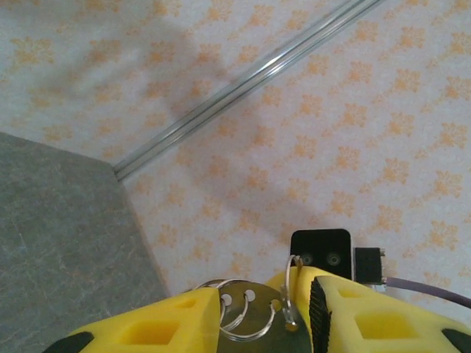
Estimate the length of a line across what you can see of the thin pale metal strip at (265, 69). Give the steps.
Actual span ~ 4.3 cm
Opposite edges: (260, 61), (271, 78)
Span in the image = sqrt((271 - 260)**2 + (78 - 61)**2) = 20 px
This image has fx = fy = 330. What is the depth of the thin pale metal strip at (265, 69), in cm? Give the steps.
Distance from the camera = focal length * actual span / span in the image = 330 * 4.3 / 20 = 71.0 cm
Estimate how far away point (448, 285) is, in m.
0.576
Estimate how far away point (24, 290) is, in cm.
41.8
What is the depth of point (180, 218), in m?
0.751
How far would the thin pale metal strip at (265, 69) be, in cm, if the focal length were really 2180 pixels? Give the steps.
Distance from the camera = focal length * actual span / span in the image = 2180 * 4.3 / 20 = 468.7 cm
